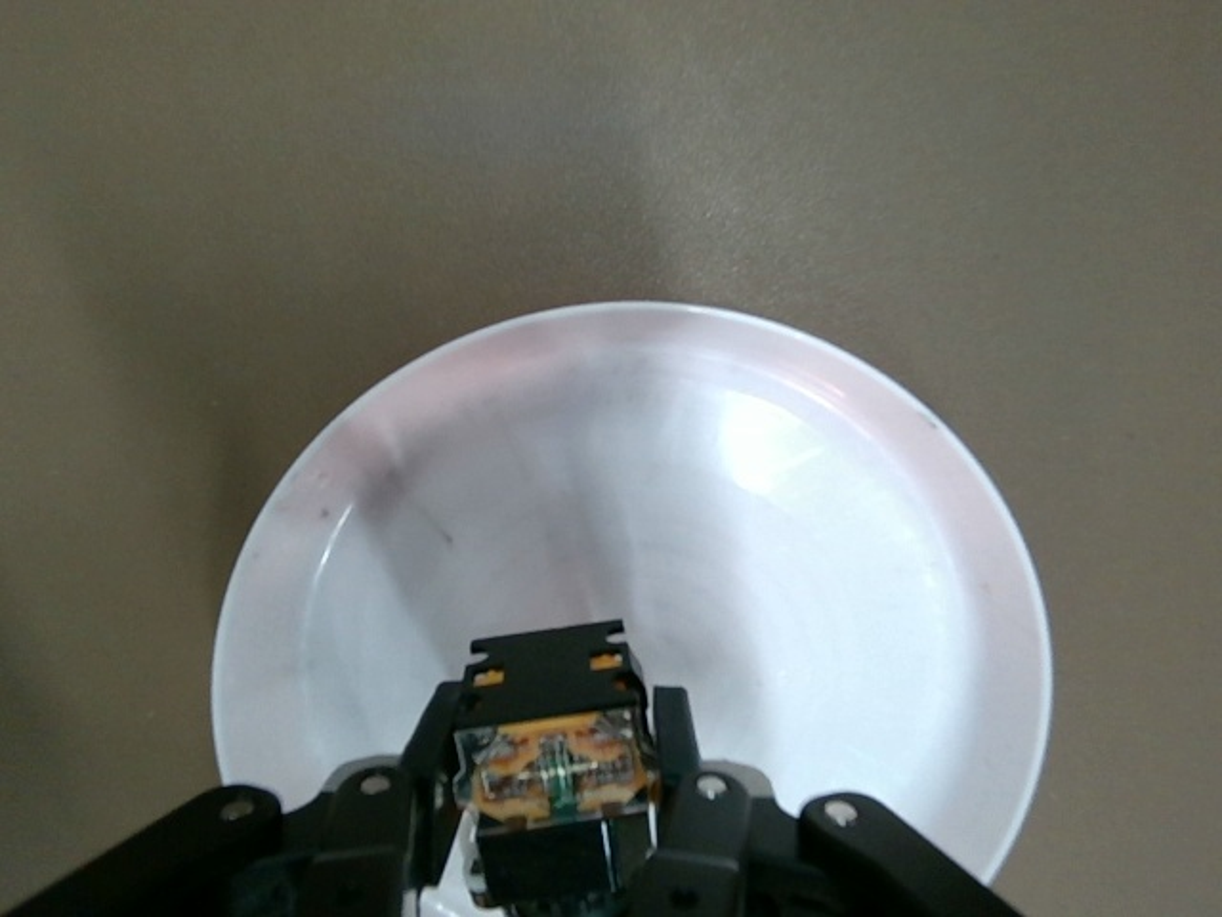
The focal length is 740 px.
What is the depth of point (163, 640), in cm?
17.3
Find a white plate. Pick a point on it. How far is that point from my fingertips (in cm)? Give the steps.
Where the fingertips would meet: at (566, 730), depth ≈ 16.4 cm
White plate: at (701, 476), depth ≈ 16.6 cm
Forward = object depth − fingertip depth = 16.6 − 16.4 = 0.2 cm
Right of the fingertips ≈ 3.0 cm
Down from the fingertips ≈ -5.6 cm
Distance = √(forward² + right² + down²) = √(0.2² + 3.0² + (-5.6)²) = 6.4 cm
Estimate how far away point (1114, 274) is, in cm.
16.4
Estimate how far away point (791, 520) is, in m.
0.168
